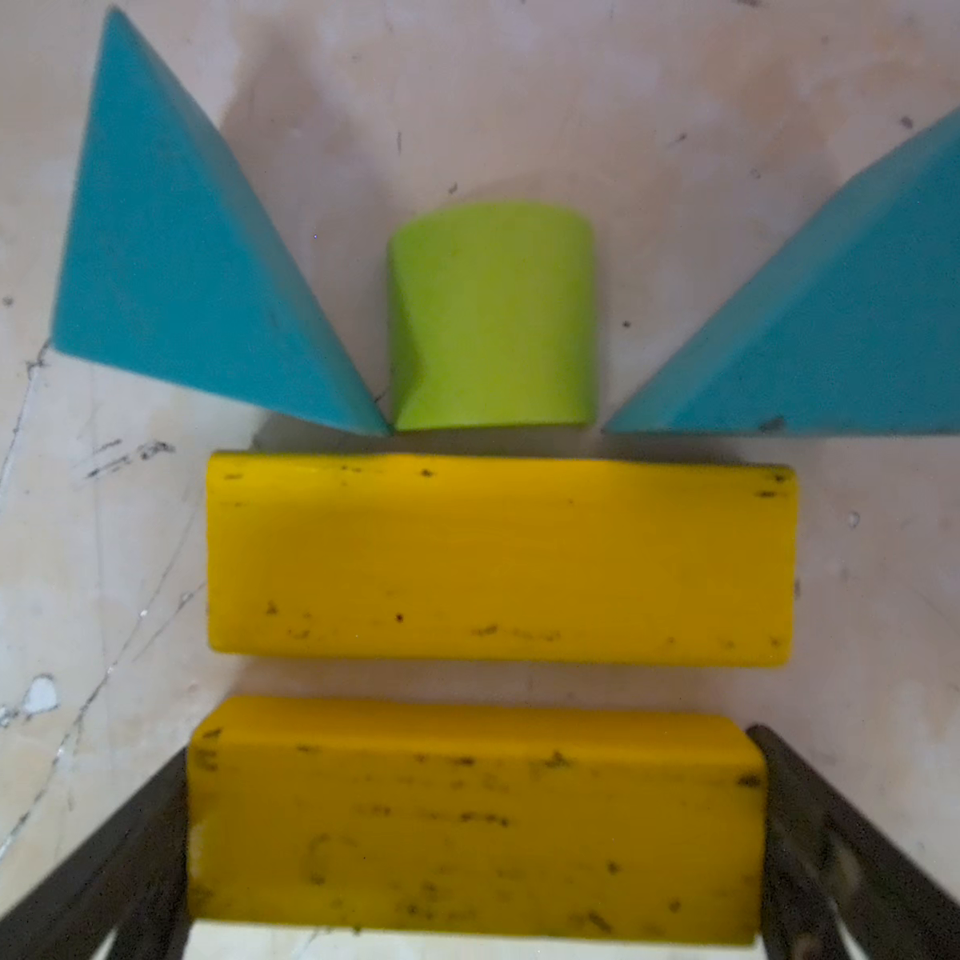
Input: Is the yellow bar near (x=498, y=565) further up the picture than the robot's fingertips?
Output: yes
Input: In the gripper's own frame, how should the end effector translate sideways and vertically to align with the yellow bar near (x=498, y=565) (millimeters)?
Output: right 6 mm; up 39 mm
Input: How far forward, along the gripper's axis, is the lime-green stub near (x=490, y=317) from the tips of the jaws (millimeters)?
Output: about 19 mm
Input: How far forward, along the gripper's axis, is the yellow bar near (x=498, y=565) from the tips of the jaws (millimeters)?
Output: about 6 mm
